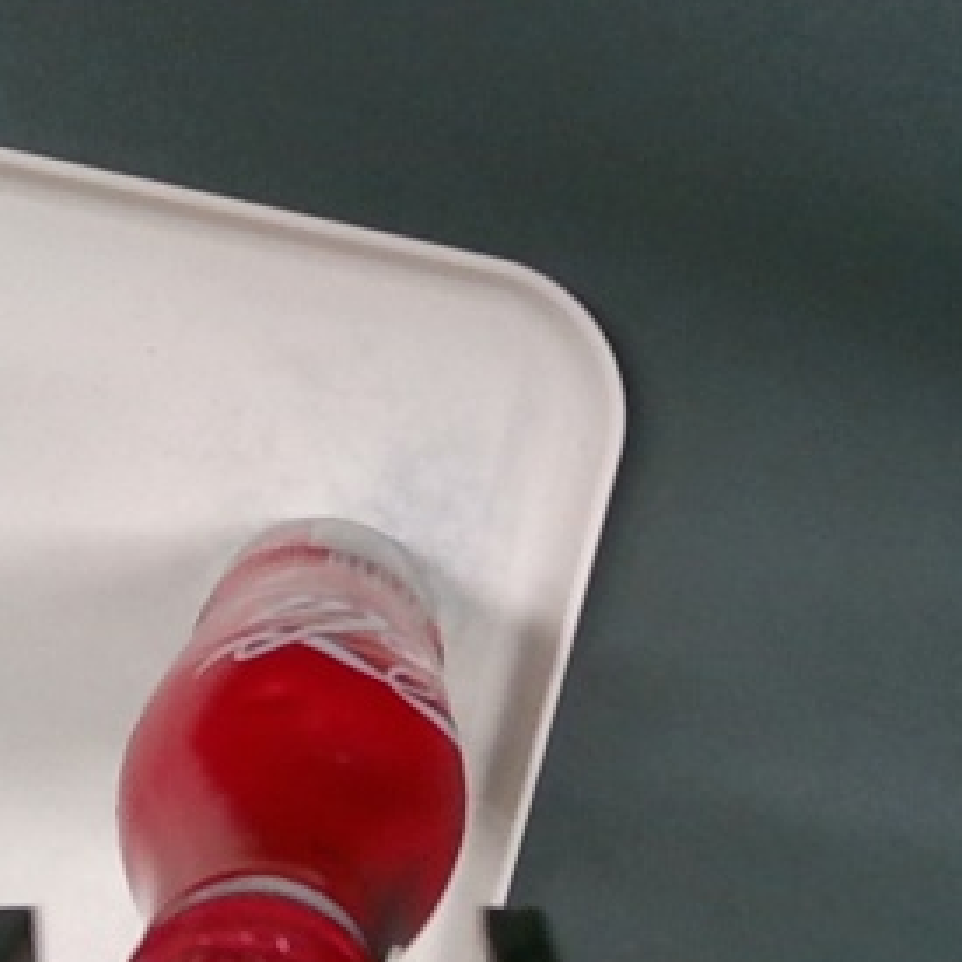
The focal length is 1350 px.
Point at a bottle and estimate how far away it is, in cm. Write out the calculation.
Location: (295, 757)
Endpoints: (129, 862), (446, 884)
Apparent size = √((446 − 129)² + (884 − 862)²) = 318 px
Real size ≈ 4.4 cm
Distance = focal length × real size ÷ apparent size = 1350 × 4.4 ÷ 318 = 18.7 cm
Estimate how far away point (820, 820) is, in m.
0.314
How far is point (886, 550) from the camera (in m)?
0.305
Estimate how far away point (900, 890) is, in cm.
31.6
